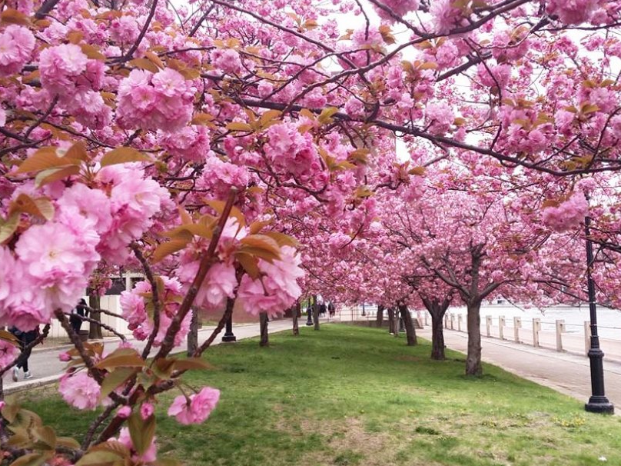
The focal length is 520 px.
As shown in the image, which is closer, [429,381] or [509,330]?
[429,381]

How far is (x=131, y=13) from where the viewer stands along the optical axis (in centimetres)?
501

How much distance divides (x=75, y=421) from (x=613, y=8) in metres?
7.73

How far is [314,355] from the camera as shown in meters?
16.4

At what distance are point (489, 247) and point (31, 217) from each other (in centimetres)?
1161

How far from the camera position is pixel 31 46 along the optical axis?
2.59m

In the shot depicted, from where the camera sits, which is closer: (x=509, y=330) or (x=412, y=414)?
(x=412, y=414)

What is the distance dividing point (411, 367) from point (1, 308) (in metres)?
14.8

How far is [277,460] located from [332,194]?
12.9 ft

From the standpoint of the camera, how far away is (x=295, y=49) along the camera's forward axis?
634 cm

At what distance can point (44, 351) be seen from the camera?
16.1 meters

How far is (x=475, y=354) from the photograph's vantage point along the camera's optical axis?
13740mm

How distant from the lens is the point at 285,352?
16.6 m

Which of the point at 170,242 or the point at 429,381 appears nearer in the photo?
the point at 170,242

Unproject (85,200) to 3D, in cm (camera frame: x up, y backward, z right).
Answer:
(8, -122, -52)

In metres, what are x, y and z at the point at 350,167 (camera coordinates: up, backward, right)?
(0.40, -3.17, 0.24)

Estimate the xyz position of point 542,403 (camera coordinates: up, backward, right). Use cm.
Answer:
(-332, -1003, 453)

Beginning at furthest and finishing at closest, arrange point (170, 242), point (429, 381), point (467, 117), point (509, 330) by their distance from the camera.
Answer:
1. point (509, 330)
2. point (429, 381)
3. point (467, 117)
4. point (170, 242)

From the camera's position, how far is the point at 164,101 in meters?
2.40

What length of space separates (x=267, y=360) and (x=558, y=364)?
32.7 feet

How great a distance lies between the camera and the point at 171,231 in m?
1.38

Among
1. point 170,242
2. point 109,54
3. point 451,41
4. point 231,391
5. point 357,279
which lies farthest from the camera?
point 357,279

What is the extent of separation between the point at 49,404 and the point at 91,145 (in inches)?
218
